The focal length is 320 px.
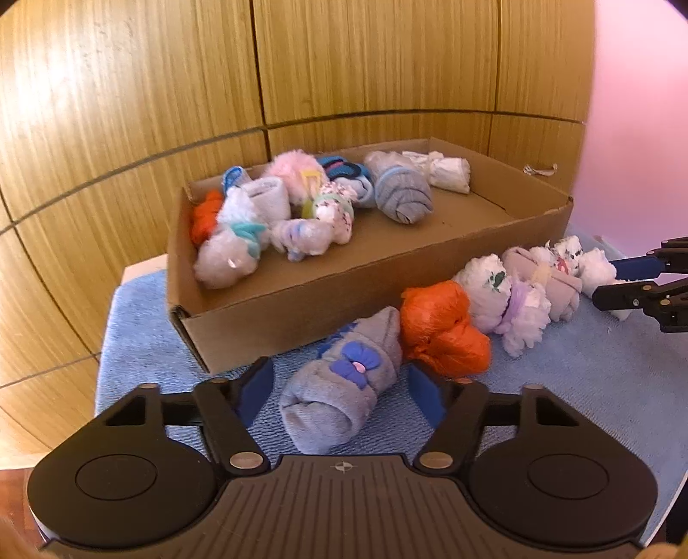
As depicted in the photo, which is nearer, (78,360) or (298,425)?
(298,425)

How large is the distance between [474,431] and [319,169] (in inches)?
10.69

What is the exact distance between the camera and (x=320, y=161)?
0.311 meters

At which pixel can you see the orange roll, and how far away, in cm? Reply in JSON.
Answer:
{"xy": [443, 327], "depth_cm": 14.9}

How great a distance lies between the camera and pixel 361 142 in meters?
0.364

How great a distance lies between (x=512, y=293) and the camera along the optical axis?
17.3cm

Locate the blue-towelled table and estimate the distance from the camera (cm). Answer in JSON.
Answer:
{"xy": [142, 344], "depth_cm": 18.9}

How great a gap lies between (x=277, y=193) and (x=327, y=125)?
0.135m

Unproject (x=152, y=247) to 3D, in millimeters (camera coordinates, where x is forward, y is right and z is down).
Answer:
(365, -250, -58)

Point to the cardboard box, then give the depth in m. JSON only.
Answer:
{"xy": [301, 297], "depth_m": 0.162}

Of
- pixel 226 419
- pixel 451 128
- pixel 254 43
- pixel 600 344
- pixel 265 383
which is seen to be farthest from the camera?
pixel 451 128

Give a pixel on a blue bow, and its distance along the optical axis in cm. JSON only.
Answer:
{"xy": [360, 354], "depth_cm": 13.5}

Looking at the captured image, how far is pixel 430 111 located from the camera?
35.9cm

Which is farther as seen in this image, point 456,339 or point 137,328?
point 137,328

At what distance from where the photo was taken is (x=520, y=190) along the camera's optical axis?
0.264 m

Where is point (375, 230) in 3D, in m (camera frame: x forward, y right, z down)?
(0.276, 0.027, -0.053)

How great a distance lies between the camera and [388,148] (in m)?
0.370

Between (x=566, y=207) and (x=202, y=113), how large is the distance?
0.368 meters

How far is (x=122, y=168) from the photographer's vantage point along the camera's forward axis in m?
0.290

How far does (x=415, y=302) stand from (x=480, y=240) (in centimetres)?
7.5

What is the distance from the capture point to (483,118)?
15.00 inches
